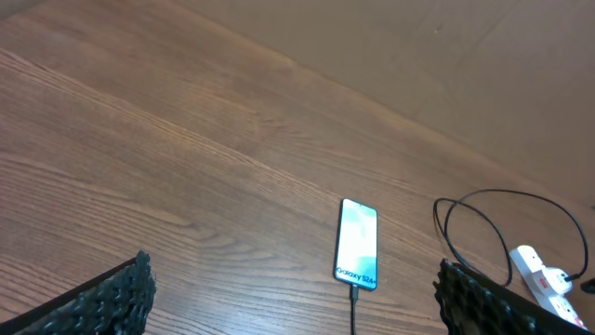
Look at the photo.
Query: camera to the spot at pixel column 327, row 296 distance pls
In cm, please.
Result: 45.6 cm
Query: At what distance from the camera does the spot at pixel column 561, row 196 appear, in cm?
Result: 92.5 cm
Query: The spot at pixel column 407, row 222 or the spot at pixel column 456, row 194: which one is nearer the camera?
Result: The spot at pixel column 407, row 222
Query: Which is nearer in depth, the spot at pixel column 457, row 312 or the spot at pixel column 546, row 227?
Result: The spot at pixel column 457, row 312
Query: How much distance lies between the spot at pixel column 561, row 196 and the spot at pixel column 407, row 222, point to point, in cm?
Result: 67.4 cm
Query: what depth is the spot at pixel column 363, row 301 at
In cm, please.
Result: 47.4 cm
Query: Taking depth into account, what's the distance between the spot at pixel column 457, row 312 and the spot at pixel column 546, row 227, in cm?
Result: 93.8 cm
